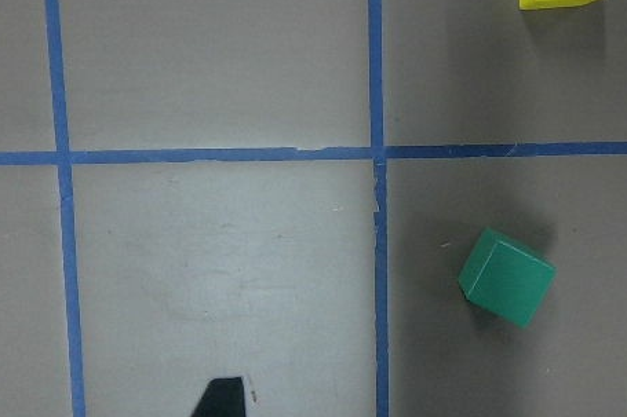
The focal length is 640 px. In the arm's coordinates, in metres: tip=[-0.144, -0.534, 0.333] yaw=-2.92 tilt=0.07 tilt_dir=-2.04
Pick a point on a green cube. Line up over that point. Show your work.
Green cube: pixel (506, 277)
Where the gripper would land: (386, 207)
Gap right in the image ≈ 0.083 m
Gap up in the image ≈ -0.045 m
Image right, in the arm's axes = (cos(yaw), sin(yaw)) = (cos(-2.92), sin(-2.92)) = (-0.976, -0.220)
Image up, in the arm's axes = (-sin(yaw), cos(yaw)) = (0.220, -0.976)
Move = gap right × image right + gap up × image up = 0.083 × (-0.976, -0.220) + (-0.045) × (0.220, -0.976) = (-0.091, 0.026) m
Target = tip + move = (-0.144, -0.534) + (-0.091, 0.026) = (-0.235, -0.508) m
Length of the move = √((-0.091)² + 0.026²) = 0.095 m
Lined up to begin with (within 0.02 m)? 0.095 ≥ 0.02, so no
